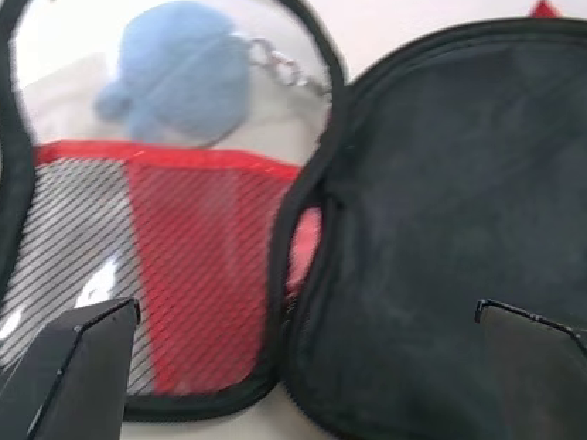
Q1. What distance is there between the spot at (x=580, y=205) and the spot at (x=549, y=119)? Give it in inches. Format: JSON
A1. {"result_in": 2.3}

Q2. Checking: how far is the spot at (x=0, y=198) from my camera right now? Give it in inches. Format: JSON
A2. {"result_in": 9.2}

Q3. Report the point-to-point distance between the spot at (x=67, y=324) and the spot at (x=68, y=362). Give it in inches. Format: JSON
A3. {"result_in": 0.4}

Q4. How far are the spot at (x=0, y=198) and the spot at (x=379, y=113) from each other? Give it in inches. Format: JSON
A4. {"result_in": 7.3}

